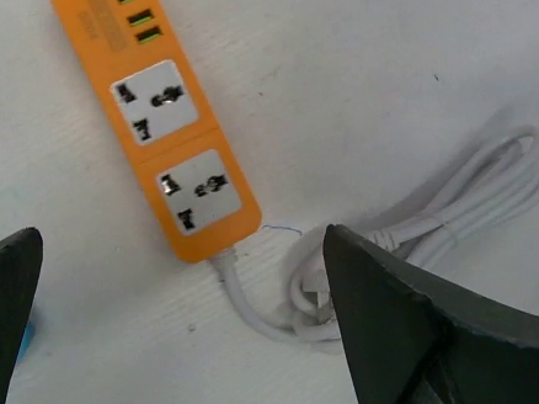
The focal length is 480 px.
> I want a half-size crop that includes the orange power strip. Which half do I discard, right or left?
Right
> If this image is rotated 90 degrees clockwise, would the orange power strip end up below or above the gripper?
Above
